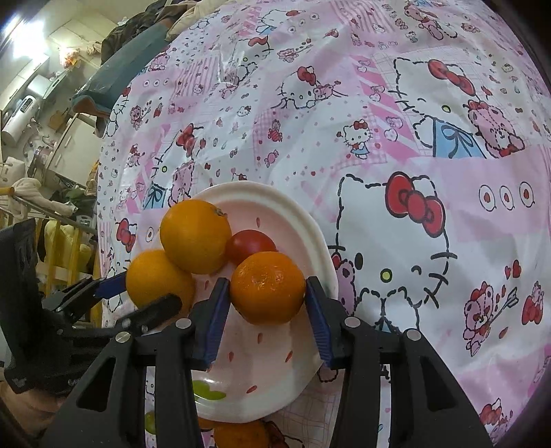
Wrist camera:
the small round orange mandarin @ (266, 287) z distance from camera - 10.4 centimeters
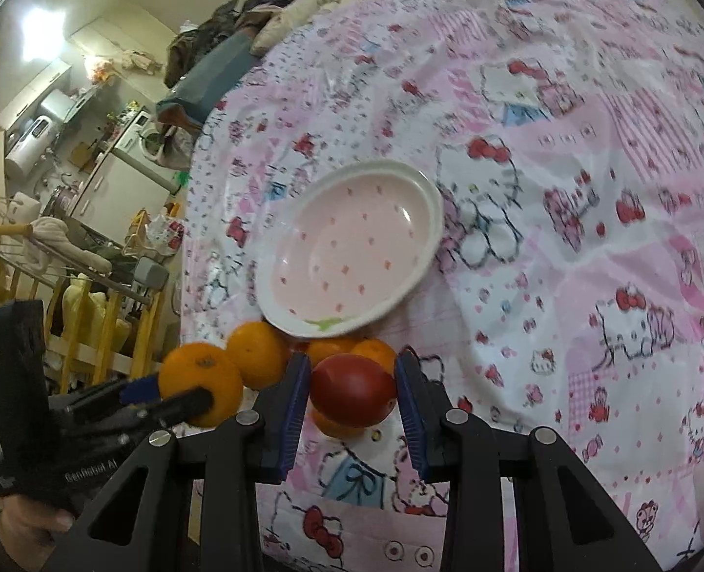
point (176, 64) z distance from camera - 64.3 centimeters
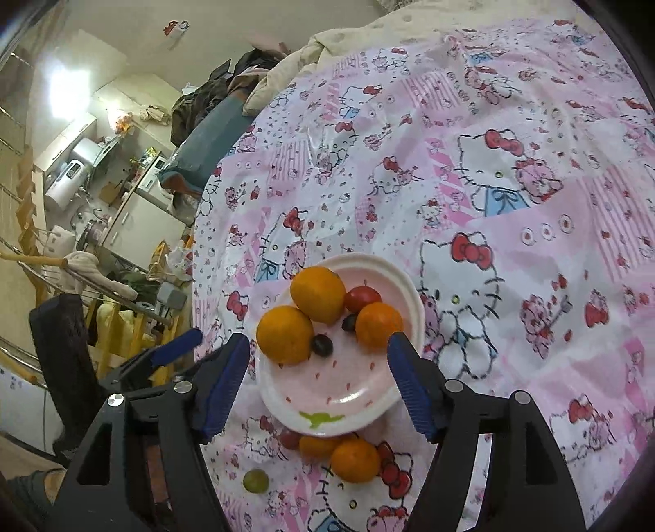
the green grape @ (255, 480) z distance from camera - 20.9 centimeters
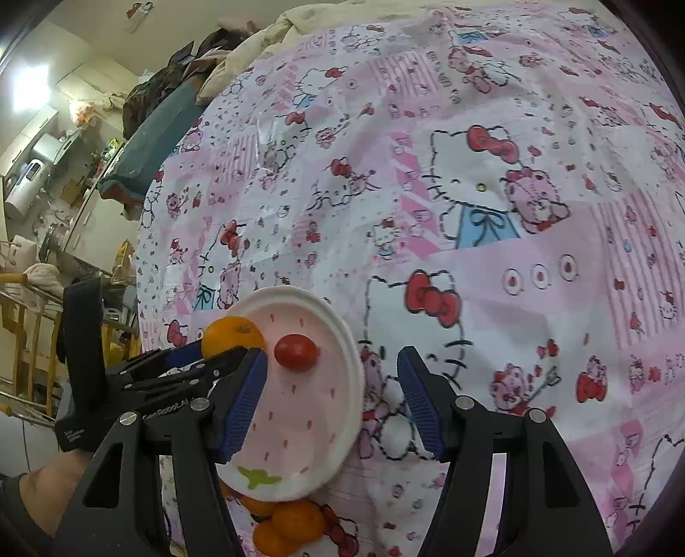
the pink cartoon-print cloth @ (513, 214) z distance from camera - 15.8 centimeters
